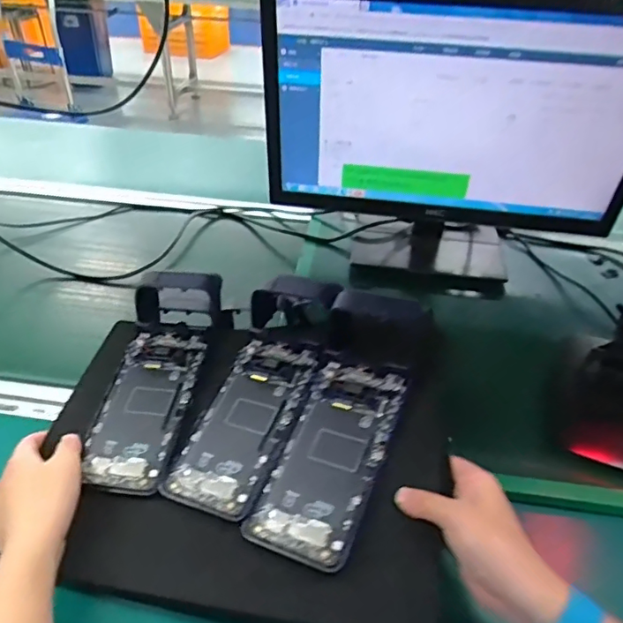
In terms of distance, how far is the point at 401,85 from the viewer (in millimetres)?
1034

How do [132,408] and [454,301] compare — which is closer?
[132,408]

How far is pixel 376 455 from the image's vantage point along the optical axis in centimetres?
39.9

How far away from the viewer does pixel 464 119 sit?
1.01m

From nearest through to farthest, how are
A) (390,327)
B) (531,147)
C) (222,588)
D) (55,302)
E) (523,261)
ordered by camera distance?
(222,588) → (390,327) → (55,302) → (523,261) → (531,147)

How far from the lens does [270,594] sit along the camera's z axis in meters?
0.36

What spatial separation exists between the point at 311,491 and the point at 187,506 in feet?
0.32

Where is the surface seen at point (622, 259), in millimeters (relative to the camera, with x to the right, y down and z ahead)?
(474, -79, 813)

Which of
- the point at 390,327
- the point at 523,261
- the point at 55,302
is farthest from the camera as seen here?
the point at 523,261

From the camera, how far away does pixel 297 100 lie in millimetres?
619

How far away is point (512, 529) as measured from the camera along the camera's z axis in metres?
0.34

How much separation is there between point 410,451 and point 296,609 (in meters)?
0.14

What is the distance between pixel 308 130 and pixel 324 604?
0.51 metres

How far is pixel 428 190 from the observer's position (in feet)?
2.30

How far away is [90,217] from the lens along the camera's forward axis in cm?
85.5

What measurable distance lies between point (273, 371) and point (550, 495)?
26.2 centimetres

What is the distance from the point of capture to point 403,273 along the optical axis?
733 millimetres

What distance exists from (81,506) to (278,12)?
1.656 ft

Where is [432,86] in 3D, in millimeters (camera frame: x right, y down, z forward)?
(223, -413, 981)

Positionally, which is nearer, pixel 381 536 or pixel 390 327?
pixel 381 536

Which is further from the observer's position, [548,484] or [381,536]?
[548,484]

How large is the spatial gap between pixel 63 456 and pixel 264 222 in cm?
53.0

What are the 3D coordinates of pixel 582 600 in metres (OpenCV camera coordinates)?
(0.165, 0.176, 0.324)
